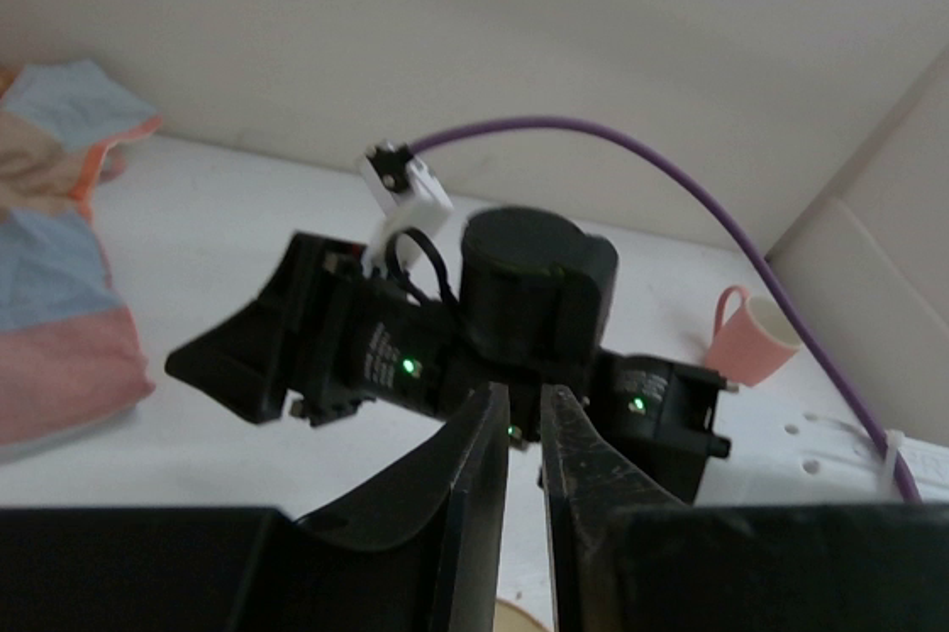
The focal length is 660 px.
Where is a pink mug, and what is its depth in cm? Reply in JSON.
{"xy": [754, 341], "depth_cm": 73.0}
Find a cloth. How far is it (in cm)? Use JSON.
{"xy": [73, 365], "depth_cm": 43.3}
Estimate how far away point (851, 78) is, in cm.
85.1
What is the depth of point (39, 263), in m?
0.467
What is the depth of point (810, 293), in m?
1.036
